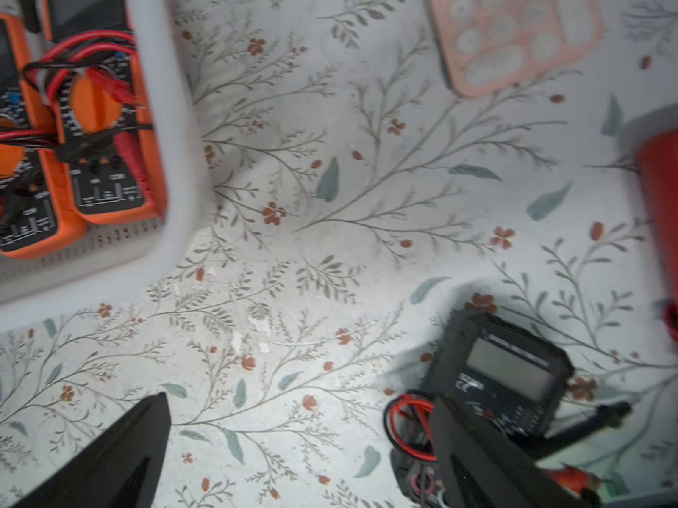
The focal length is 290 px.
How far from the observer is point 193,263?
0.235 metres

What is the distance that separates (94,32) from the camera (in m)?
0.183

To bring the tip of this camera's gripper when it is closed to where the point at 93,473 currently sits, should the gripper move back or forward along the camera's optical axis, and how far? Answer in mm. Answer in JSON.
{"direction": "back", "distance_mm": 34}

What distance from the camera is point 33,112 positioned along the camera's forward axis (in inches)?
7.67

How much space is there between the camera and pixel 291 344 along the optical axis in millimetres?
232

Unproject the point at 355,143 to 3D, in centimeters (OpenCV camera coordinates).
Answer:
(1.1, -8.0, 22.2)

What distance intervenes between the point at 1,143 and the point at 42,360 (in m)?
0.194

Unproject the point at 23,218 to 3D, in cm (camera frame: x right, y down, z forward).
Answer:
(-26.1, -2.8, 20.4)

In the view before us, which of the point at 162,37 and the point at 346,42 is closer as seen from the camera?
the point at 162,37

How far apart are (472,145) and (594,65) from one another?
0.086 metres

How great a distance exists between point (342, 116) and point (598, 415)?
25.0 cm

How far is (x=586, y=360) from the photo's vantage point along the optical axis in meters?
0.217

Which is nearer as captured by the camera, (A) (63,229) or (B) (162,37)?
(B) (162,37)

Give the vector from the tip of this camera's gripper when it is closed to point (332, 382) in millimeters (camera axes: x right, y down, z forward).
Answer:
(5, 47, 136)

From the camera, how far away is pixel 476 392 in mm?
191

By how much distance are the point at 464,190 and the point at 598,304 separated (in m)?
0.111

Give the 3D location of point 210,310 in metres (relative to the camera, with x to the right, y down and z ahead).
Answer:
(-0.112, 0.046, 0.236)

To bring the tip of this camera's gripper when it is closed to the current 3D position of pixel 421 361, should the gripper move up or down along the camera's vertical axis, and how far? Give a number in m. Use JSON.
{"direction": "down", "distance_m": 0.026}

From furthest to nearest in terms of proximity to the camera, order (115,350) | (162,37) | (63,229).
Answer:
(115,350) → (63,229) → (162,37)

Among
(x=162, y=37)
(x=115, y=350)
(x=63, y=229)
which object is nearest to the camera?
(x=162, y=37)

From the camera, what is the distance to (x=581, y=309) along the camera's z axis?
216 mm

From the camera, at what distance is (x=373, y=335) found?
227mm

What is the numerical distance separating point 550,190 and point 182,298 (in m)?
0.293

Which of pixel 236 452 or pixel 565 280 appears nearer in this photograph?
pixel 565 280

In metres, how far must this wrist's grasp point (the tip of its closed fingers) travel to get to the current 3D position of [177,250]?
0.086

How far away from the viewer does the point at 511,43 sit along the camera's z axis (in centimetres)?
20.7

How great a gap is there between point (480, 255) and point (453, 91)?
0.369 feet
